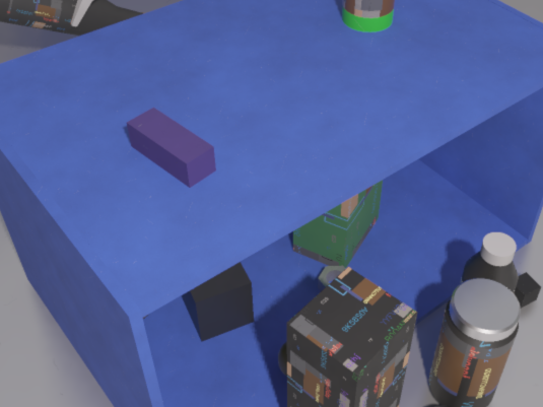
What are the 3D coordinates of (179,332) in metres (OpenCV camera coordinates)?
(-0.093, 0.130, 0.733)

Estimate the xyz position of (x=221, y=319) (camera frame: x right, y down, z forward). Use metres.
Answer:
(-0.049, 0.114, 0.713)

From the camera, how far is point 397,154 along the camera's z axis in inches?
21.19

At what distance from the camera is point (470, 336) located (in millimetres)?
586

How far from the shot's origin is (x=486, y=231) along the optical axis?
32.28 inches

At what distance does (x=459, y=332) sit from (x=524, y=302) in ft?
0.615

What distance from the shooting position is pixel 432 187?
34.45 inches

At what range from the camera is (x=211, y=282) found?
696 mm

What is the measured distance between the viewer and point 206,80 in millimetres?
610

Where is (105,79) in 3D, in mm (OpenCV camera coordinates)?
(-140, -105, 613)

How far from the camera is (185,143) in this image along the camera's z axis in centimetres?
51.6

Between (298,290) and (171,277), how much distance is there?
32.5cm

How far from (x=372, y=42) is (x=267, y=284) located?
283 mm

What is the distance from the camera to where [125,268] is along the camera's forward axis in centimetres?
46.5

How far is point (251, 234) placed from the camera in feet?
1.584

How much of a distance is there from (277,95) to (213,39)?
10.5cm

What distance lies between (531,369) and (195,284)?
1.323 ft
